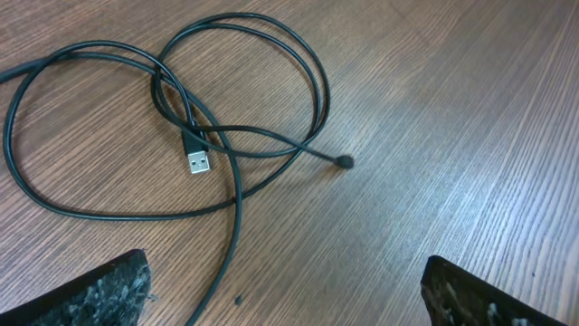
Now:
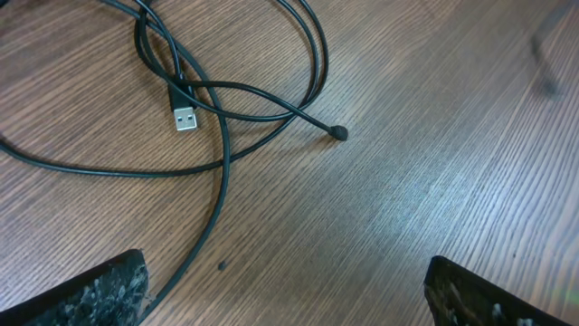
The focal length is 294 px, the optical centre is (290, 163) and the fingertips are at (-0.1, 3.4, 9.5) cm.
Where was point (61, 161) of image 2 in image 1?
[87, 209]
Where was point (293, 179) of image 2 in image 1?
[302, 212]
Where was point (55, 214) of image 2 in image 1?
[83, 259]
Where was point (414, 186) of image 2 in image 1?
[422, 210]
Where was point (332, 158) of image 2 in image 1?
[339, 188]
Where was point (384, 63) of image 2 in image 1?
[383, 93]
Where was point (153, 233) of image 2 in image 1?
[173, 272]
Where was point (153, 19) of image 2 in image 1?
[165, 73]
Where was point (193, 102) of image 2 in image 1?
[205, 145]
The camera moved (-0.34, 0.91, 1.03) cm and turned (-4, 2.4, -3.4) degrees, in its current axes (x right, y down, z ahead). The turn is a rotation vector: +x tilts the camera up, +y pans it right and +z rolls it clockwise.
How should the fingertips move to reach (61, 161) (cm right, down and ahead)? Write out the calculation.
Match in image 1: (87, 209)
Lens distortion: small
Without the rotation = (87, 209) rotated by (4, -2.4, 3.4) degrees = (68, 177)
Disparity in y = 177 - 161 = 16 px
Pixels from centre = 177 - 163 = 14 px
Depth = (focal length * move down - pixels from centre * move ahead) / disparity = (294 * 0.91 - 14 * 1.03) / 16 = (267.54 - 14.42) / 16 = 253.12 / 16 = 15.8 cm
Right of the camera = (x - centre x) * depth / focal length = (61 - 290) * 15.8 / 294 = -12.3 cm
Down from the camera = (y - centre y) * depth / focal length = (161 - 163) * 15.8 / 294 = -0.1 cm
Offset = (right, down, depth) - fingertips = (-12.3, -0.1, 15.8) - (-0.1, 3.4, 9.5) = (-12.2, -3.5, 6.3) cm
Between the fingers? no
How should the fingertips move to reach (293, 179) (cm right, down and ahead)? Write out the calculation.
Match in image 1: (302, 212)
Lens distortion: small
Without the rotation = (302, 212) rotated by (4, -2.4, 3.4) degrees = (287, 191)
Disparity in y = 191 - 179 = 12 px
Pixels from centre = 191 - 163 = 28 px
Depth = (focal length * move down - pixels from centre * move ahead) / disparity = (294 * 0.91 - 28 * 1.03) / 12 = (267.54 - 28.84) / 12 = 238.7 / 12 = 19.9 cm
Right of the camera = (x - centre x) * depth / focal length = (293 - 290) * 19.9 / 294 = 0.2 cm
Down from the camera = (y - centre y) * depth / focal length = (179 - 163) * 19.9 / 294 = 1.1 cm
Offset = (right, down, depth) - fingertips = (0.2, 1.1, 19.9) - (-0.1, 3.4, 9.5) = (0.3, -2.3, 10.4) cm
Between the fingers? no
